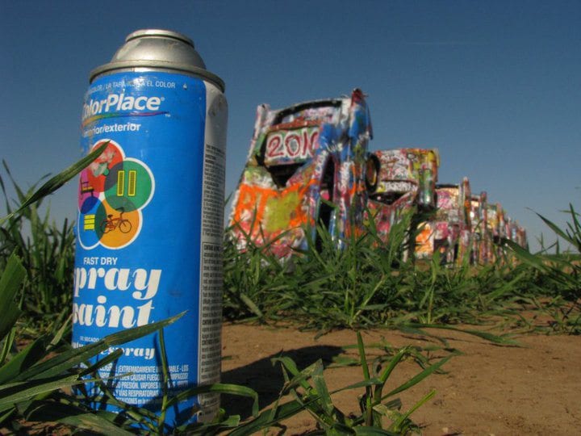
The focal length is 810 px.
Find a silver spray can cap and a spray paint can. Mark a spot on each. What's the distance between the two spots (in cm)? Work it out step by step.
Silver spray can cap: pixel (157, 55), depth ≈ 39.0 cm
Spray paint can: pixel (153, 216), depth ≈ 37.8 cm
Difference across the image ≈ 7.8 cm
Depth difference = 39.0 − 37.8 = 1.2 cm
Straight-line distance = √(difference across the image² + depth difference²) = √(7.8² + 1.2²) = 7.9 cm
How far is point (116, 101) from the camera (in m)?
0.385
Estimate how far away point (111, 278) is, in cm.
37.7
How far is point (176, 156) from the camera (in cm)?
38.3
